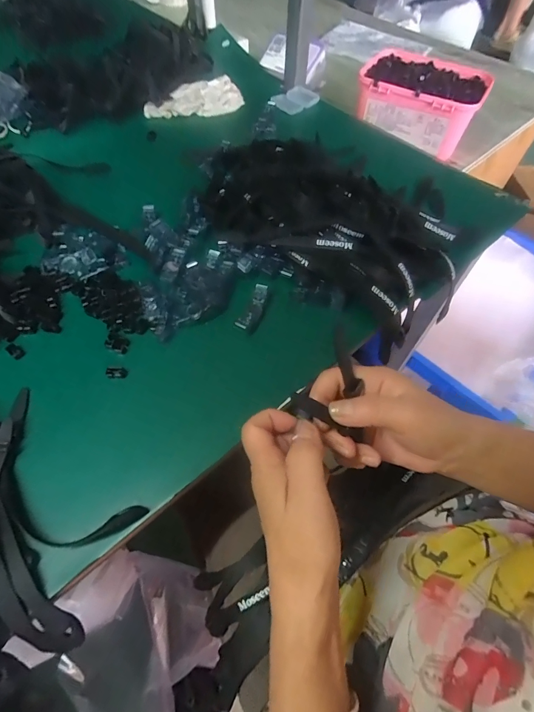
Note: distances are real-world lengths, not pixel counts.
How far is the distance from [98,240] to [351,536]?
1.468 ft

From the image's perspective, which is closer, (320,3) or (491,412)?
(491,412)

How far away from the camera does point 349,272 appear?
397 mm

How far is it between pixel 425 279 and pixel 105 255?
1.231ft

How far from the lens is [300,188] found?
438 millimetres

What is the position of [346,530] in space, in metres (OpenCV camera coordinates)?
(0.083, 0.184, 0.382)

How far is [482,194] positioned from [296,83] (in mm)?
411

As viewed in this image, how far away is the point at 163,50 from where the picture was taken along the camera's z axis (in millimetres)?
644

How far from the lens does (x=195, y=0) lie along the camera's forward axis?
77.2 centimetres

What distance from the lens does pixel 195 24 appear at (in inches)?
31.24

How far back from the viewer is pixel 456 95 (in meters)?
0.670

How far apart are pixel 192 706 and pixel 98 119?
3.545 feet

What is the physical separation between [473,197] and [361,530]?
1.522ft

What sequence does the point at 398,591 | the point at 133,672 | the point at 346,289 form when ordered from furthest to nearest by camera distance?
the point at 133,672 > the point at 346,289 > the point at 398,591

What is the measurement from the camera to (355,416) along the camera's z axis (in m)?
0.237

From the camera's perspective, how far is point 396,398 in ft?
0.807

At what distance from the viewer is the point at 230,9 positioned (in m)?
1.089

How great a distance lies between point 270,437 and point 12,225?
16.75 inches

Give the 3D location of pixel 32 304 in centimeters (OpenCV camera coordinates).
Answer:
(-24.6, -5.4, 38.1)

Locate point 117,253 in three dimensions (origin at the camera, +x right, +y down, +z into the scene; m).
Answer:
(-0.179, -0.123, 0.435)

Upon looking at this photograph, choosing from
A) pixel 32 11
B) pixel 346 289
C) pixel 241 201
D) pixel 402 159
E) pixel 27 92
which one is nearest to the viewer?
pixel 346 289

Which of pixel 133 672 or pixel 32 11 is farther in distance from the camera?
pixel 32 11

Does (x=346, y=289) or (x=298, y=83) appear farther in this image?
(x=298, y=83)
